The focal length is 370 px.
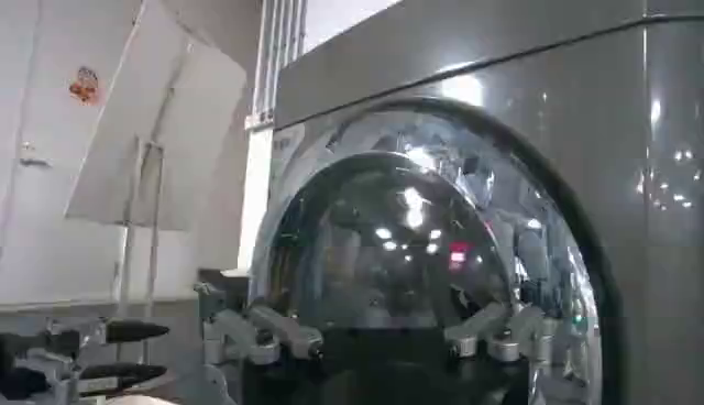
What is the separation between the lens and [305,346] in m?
0.132

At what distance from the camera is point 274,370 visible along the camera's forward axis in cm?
12.5

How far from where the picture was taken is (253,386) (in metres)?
0.121
